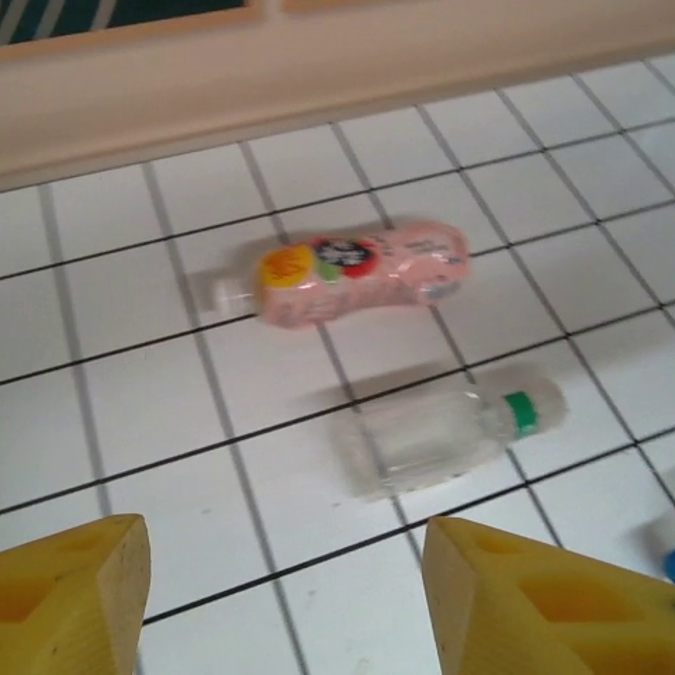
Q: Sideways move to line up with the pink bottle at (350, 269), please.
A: Estimate: 5.3cm to the right.
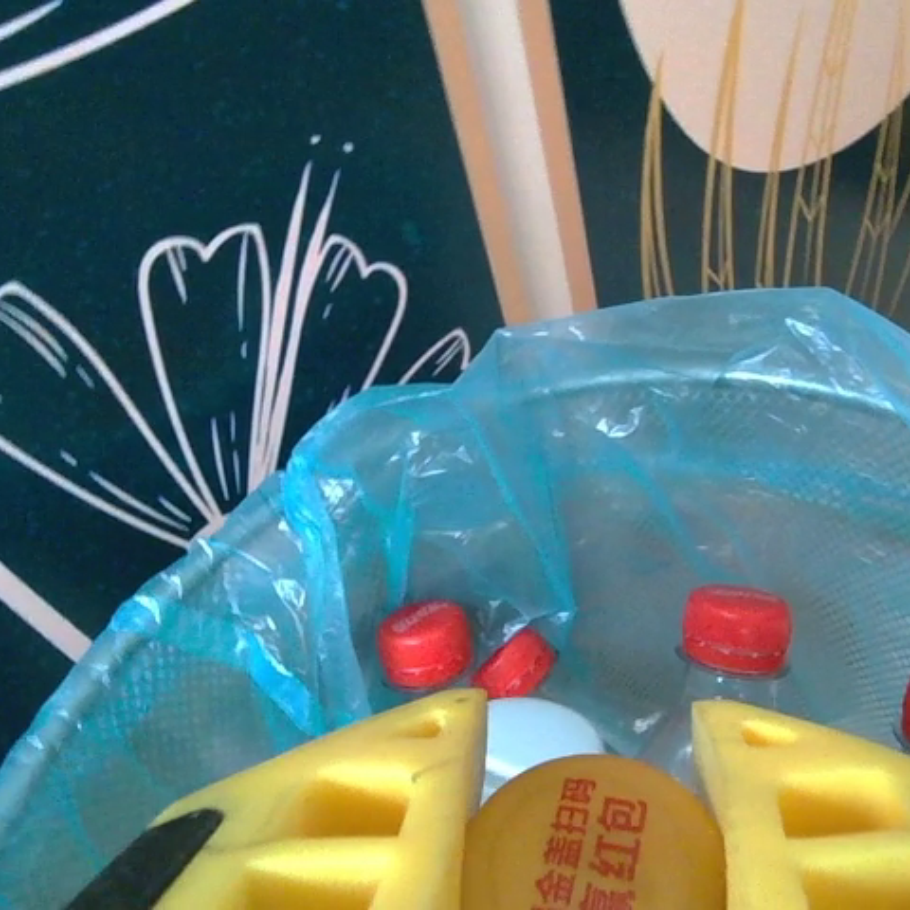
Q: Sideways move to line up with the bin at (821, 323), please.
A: Estimate: 7.0cm to the right.
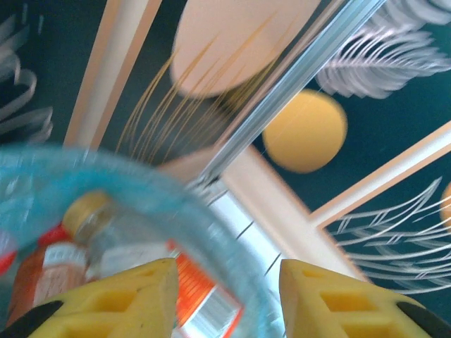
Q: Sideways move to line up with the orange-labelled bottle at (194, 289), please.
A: Estimate: 2.2cm to the left.
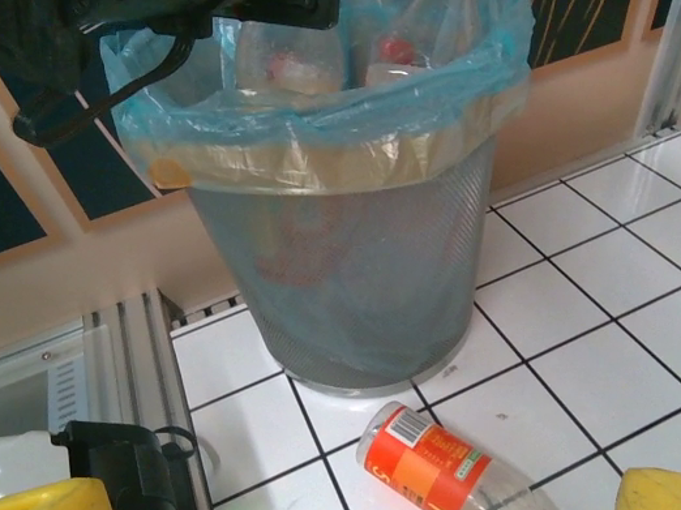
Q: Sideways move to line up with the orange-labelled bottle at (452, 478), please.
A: Estimate: 6.7cm to the right.
